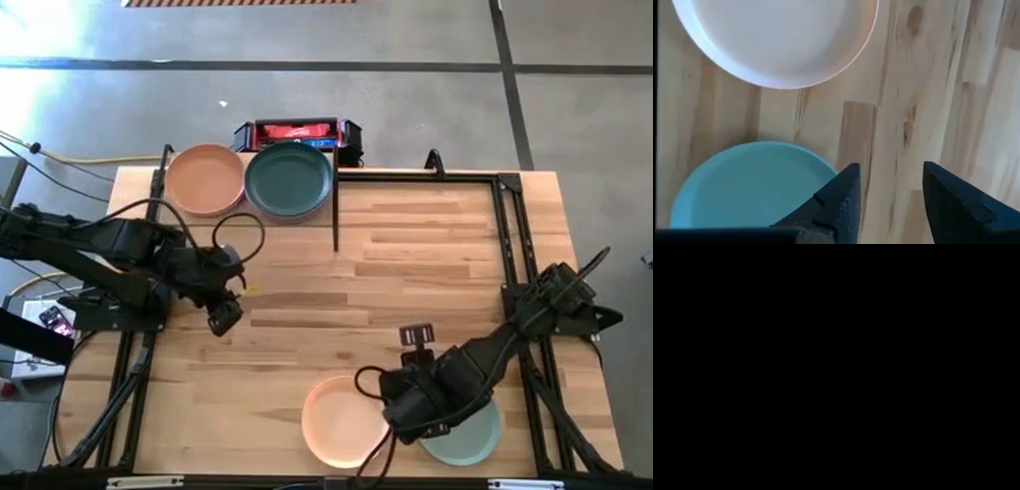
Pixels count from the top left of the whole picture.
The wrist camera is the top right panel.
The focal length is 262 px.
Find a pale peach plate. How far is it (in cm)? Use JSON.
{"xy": [771, 32], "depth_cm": 26.1}
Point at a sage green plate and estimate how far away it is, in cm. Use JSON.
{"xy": [744, 188], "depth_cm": 28.5}
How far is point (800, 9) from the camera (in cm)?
26.3
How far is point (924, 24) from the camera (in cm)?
29.7
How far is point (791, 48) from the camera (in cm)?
26.8
